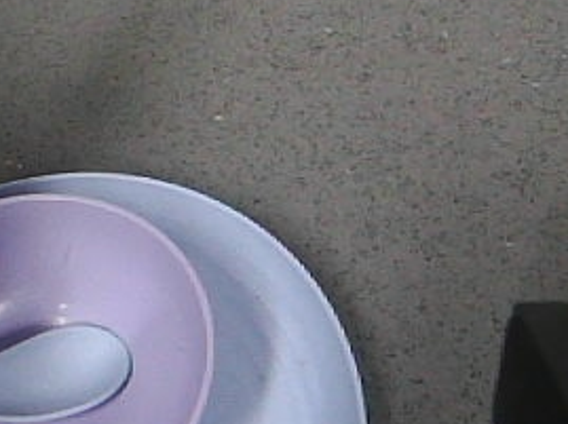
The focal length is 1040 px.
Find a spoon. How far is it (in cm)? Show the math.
Pixel: (62, 372)
Edges: (27, 337), (50, 418)
Size in the image = √((50 - 27)² + (418 - 337)²) = 84 px
Real size ≈ 3.2 cm
Depth = focal length × real size / size in the image = 1040 × 3.2 / 84 = 39.6 cm
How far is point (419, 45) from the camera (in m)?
0.53
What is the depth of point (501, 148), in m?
0.48
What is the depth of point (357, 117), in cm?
50.1
